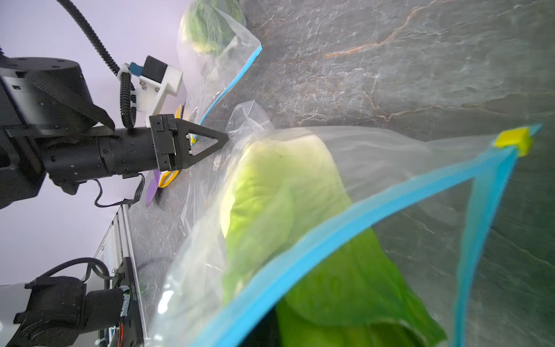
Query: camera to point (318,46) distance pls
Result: 0.287 m
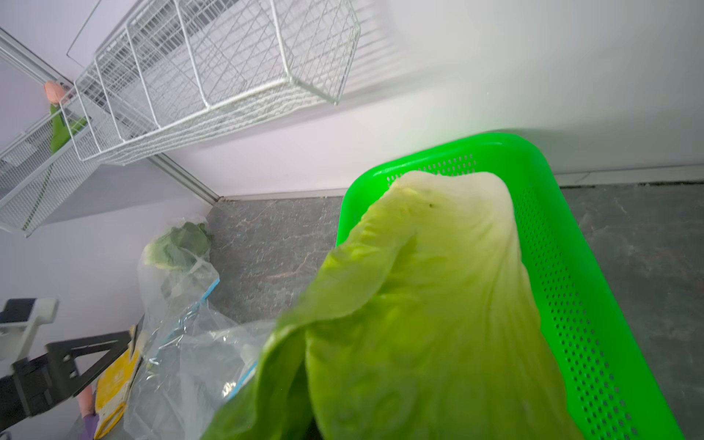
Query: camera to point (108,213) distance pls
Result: 0.647 m
